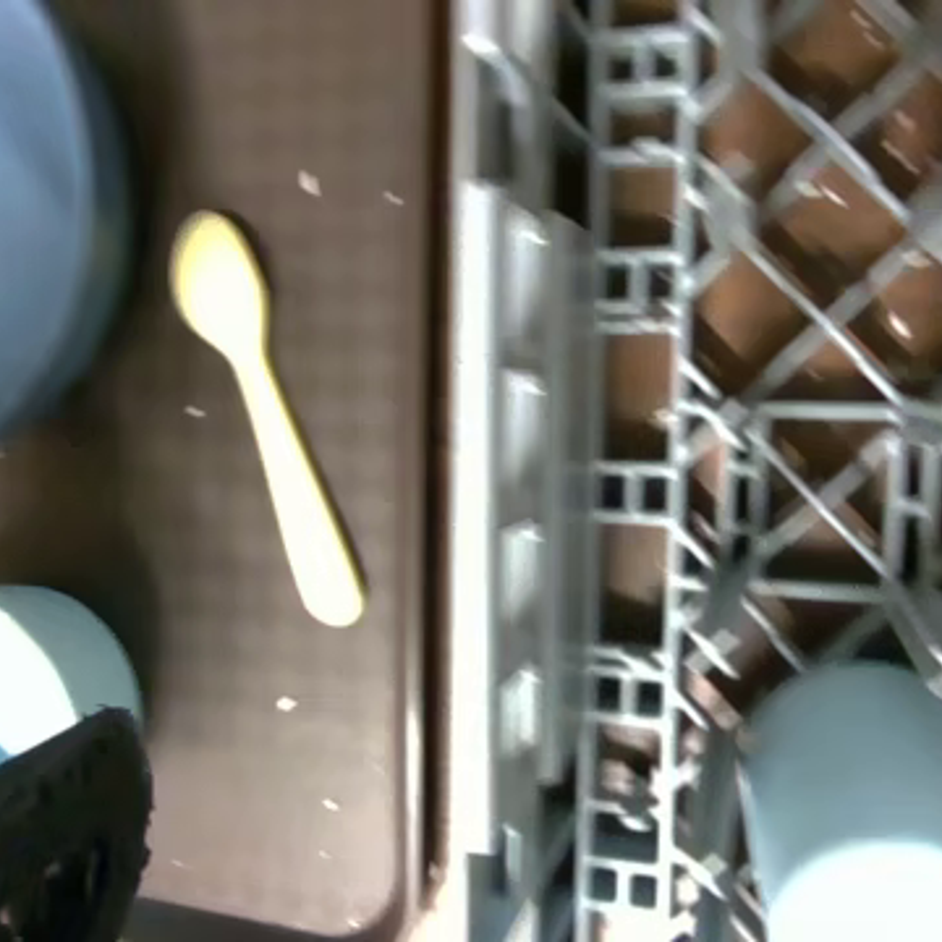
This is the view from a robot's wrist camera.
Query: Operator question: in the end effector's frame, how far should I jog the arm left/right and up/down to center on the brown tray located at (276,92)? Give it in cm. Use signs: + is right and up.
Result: -9.9, 6.7
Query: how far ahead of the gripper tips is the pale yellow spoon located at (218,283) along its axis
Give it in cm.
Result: 24.2
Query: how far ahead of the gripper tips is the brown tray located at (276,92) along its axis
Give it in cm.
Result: 26.2
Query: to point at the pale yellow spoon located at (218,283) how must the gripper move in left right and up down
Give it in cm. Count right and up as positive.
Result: -12.3, 0.2
